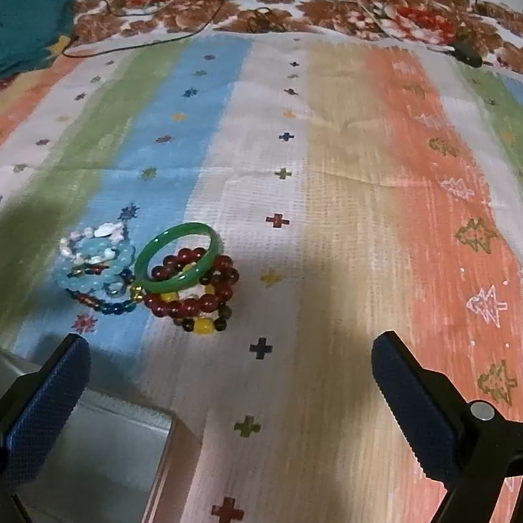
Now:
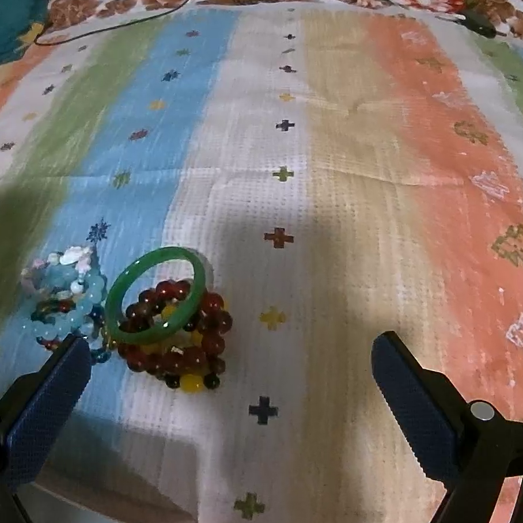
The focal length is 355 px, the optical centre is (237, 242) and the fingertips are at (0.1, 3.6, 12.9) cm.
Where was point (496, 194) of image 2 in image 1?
[461, 195]
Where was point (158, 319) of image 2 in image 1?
[179, 275]
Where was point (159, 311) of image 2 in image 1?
[180, 269]
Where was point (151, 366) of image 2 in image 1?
[170, 311]
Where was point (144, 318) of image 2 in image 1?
[167, 275]
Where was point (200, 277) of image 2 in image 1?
[214, 246]
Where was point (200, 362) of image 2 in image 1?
[212, 306]
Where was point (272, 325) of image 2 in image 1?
[270, 284]
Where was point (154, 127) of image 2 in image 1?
[176, 134]
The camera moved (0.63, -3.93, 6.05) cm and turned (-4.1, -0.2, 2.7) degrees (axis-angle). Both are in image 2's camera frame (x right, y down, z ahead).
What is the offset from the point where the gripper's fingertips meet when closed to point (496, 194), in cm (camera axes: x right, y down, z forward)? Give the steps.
Match in image 1: (461, 195)
Lens distortion: significant, but it mostly cancels in the depth
Without the rotation = (461, 195) rotated by (4.1, 0.2, -2.7) degrees = (463, 158)
Disparity in y = 158 − 194 = -36 px
Pixels from centre = 158 − 242 = -84 px
Depth = (focal length × move down − pixels from centre × move ahead) ÷ disparity = (355 × (-3.93) − (-84) × 6.05) ÷ (-36) = (-1395.15 − (-508.2)) ÷ (-36) = -886.95 ÷ (-36) = 24.6 cm
Right of the camera ≈ 22.5 cm
Down from the camera ≈ -4.2 cm
Offset = (right, down, depth) − fingertips = (22.5, -4.2, 24.6) − (0.1, 3.6, 12.9) = (22.4, -7.8, 11.7) cm
Between the fingers? no
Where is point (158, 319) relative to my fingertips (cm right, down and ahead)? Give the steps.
Match in image 1: (179, 275)
Lens distortion: small
Without the rotation = (179, 275) rotated by (4.1, 0.2, -2.7) degrees = (182, 252)
Disparity in y = 252 − 319 = -67 px
Pixels from centre = 252 − 242 = 10 px
Depth = (focal length × move down − pixels from centre × move ahead) ÷ disparity = (355 × (-3.93) − 10 × 6.05) ÷ (-67) = (-1395.15 − 60.5) ÷ (-67) = -1455.65 ÷ (-67) = 21.7 cm
Right of the camera ≈ -5.0 cm
Down from the camera ≈ 4.9 cm
Offset = (right, down, depth) − fingertips = (-5.0, 4.9, 21.7) − (0.1, 3.6, 12.9) = (-5.1, 1.3, 8.8) cm
Between the fingers? no
